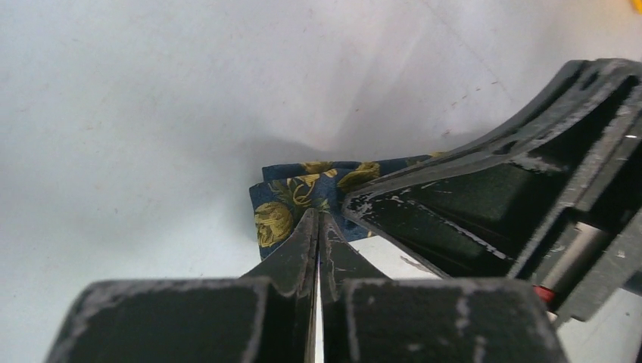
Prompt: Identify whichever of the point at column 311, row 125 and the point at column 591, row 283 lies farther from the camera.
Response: the point at column 311, row 125

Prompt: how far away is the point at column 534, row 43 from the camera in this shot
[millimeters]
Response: about 262 millimetres

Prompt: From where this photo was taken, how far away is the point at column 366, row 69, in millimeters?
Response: about 189 millimetres

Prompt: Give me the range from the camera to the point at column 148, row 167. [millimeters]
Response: about 142 millimetres

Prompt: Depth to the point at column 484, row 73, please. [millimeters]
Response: about 237 millimetres

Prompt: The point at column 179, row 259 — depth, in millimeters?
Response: about 151 millimetres

